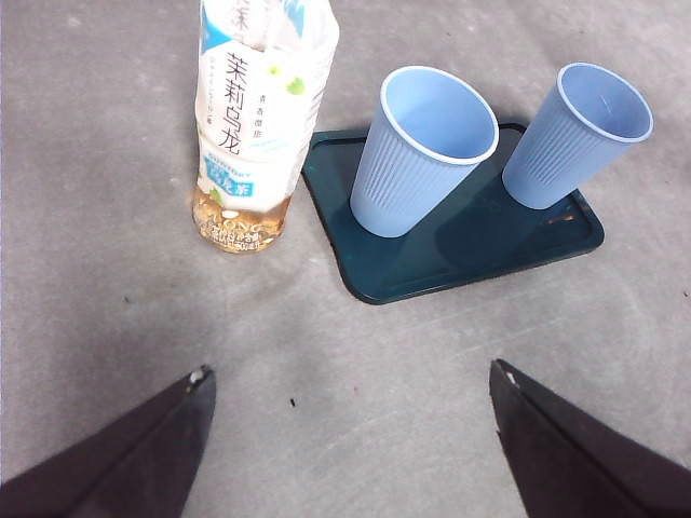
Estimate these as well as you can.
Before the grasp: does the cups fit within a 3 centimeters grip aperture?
No
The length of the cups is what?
I'd put the cups at 11.8 centimeters.
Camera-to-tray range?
Depth: 40.6 centimeters.
